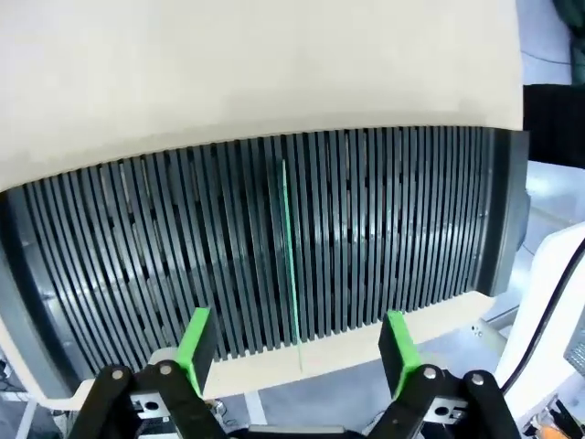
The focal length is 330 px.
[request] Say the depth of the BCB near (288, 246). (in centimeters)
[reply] 24 centimeters
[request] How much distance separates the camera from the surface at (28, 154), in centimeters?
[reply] 19 centimeters
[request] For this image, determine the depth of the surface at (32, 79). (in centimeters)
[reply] 17 centimeters
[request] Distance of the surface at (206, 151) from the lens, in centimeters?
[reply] 21 centimeters
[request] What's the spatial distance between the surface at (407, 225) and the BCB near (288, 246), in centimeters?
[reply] 11 centimeters
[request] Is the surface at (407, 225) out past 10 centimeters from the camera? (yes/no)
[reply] yes
